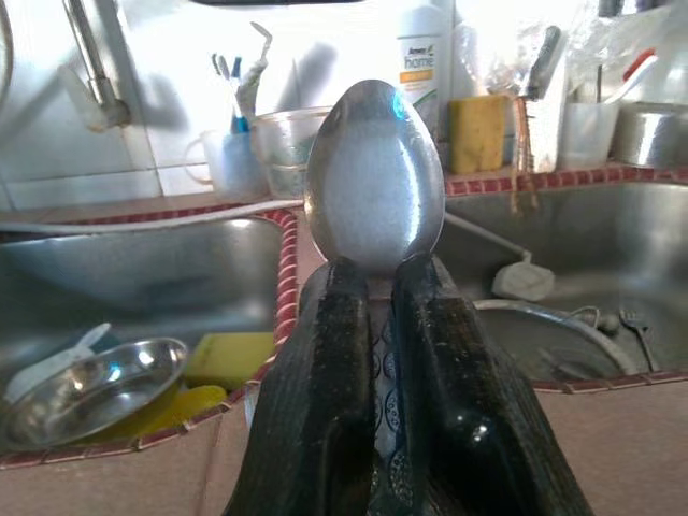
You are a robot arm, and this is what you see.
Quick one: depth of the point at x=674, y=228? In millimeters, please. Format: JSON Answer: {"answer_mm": 495}
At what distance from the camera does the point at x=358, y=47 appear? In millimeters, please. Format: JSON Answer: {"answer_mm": 503}
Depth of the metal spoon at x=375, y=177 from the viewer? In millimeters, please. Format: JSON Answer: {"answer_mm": 110}
